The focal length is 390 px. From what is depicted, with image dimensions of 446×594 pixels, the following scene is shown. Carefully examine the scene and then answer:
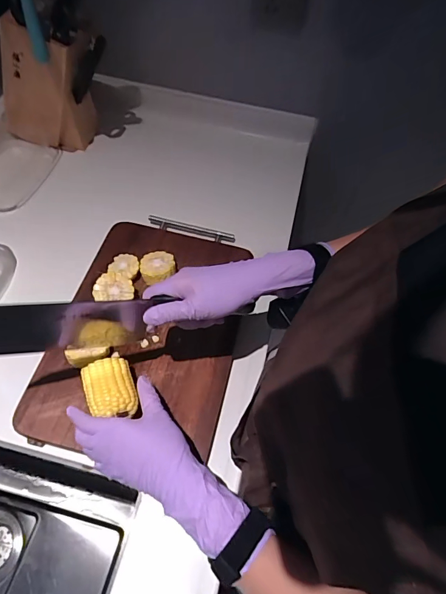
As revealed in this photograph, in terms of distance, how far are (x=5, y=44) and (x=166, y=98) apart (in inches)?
12.05

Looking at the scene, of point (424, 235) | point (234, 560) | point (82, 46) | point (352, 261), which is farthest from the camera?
point (82, 46)

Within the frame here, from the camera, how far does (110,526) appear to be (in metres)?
0.646

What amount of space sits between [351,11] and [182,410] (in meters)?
0.705

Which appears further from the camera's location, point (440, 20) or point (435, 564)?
point (440, 20)

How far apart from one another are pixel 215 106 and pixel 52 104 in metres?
0.320

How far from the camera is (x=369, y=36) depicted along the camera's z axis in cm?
69.2

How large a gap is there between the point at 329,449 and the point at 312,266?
0.719ft

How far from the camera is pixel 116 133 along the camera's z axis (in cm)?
81.3

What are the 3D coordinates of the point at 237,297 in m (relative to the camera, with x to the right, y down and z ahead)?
(0.015, 0.000, 0.394)

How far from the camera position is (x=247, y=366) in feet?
1.815

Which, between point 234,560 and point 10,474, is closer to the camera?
point 234,560

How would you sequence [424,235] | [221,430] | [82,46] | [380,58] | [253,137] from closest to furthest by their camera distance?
[424,235], [221,430], [82,46], [380,58], [253,137]

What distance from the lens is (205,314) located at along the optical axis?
39.0 centimetres

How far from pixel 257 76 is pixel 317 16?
14.2 cm

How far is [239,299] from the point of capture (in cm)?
39.5

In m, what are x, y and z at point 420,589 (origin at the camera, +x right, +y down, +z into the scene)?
(0.087, 0.128, 0.170)

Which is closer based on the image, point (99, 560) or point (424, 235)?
point (424, 235)

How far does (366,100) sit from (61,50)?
0.567 metres

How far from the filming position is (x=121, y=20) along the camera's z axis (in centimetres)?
62.8

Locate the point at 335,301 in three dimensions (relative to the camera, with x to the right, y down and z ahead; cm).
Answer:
(8.4, 0.3, 28.9)

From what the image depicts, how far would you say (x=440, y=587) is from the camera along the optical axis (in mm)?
165

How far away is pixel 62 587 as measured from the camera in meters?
0.608
